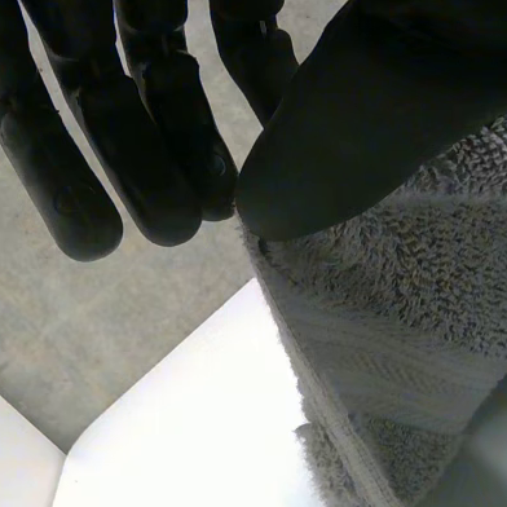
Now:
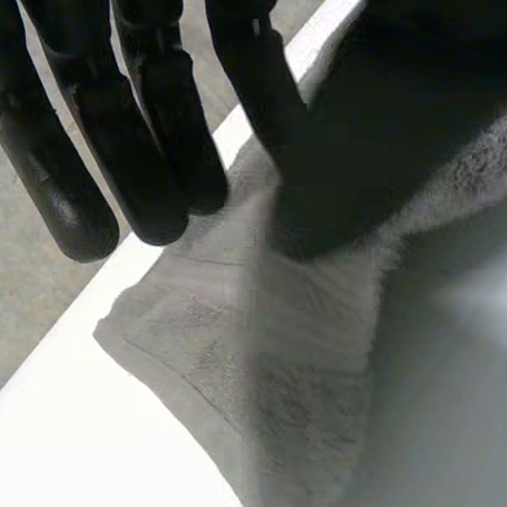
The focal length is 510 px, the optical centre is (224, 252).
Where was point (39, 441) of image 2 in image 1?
[157, 466]
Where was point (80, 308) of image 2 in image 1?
[202, 340]
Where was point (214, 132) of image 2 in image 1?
hidden
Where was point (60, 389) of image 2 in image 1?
[179, 419]
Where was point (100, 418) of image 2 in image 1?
[226, 460]
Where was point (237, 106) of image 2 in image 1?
hidden
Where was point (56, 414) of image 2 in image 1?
[175, 443]
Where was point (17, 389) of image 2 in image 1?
[132, 407]
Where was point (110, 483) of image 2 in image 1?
out of view
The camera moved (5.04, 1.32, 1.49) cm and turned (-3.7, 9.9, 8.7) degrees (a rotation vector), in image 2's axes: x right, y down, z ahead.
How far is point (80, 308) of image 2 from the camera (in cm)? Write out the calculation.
In image 1: (202, 340)
Lens distortion: small
Without the rotation = (202, 340) rotated by (3.7, -9.9, -8.7) degrees = (124, 317)
Shift in x = 124 - 80 = 44 px
Pixels from centre = 124 - 224 = -100 px
Depth = (focal length * move right - pixels from centre * move ahead) / shift = (510 * 5.04 - (-100) * 1.49) / 44 = (2570.4 - (-149)) / 44 = 2719.4 / 44 = 61.8 cm
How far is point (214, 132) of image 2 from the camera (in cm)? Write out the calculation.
In image 1: hidden, so can't triangulate
Estimated depth ~ 69.6 cm
